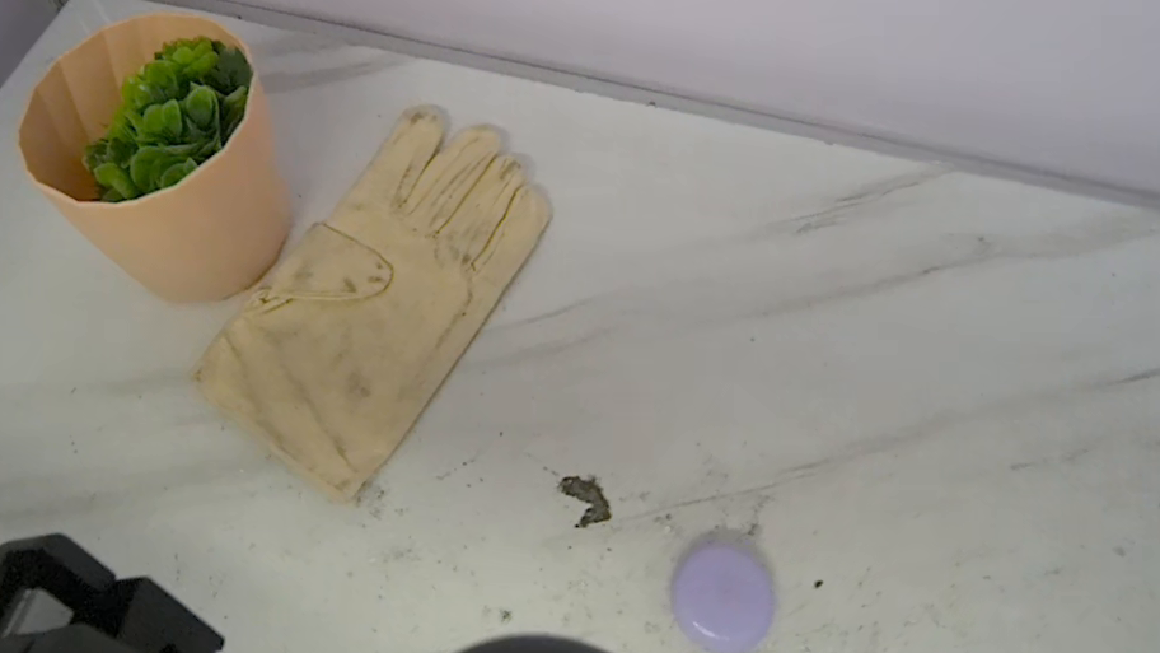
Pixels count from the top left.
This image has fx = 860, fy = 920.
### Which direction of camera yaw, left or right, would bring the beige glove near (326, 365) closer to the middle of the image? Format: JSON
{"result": "left"}

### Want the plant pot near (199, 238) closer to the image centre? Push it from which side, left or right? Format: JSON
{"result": "left"}

